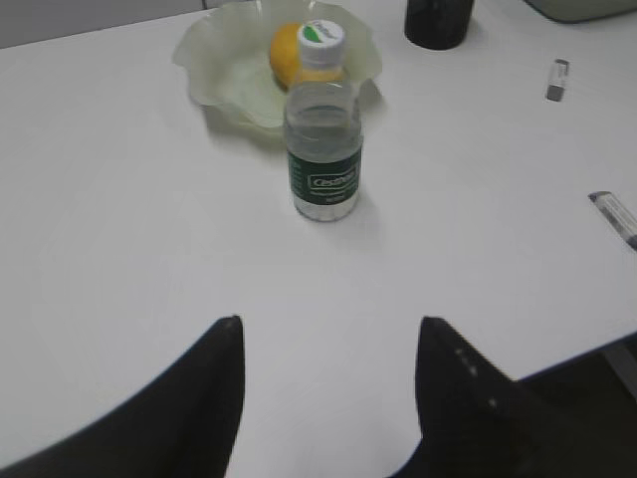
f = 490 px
To land the fingertips on the bottle near 321,124, translate the gripper 0cm left, 1cm up and 25cm forward.
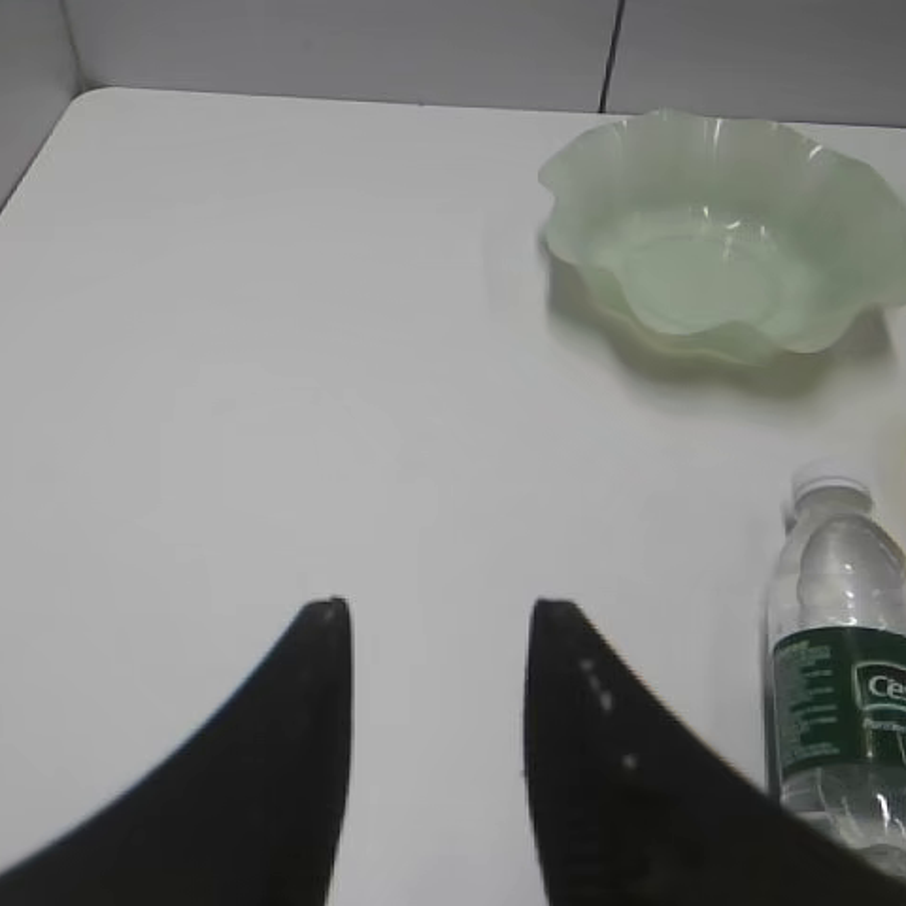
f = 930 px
To land the fingertips on the bottle near 867,754, translate the gripper 14cm right, 14cm down and 15cm forward.
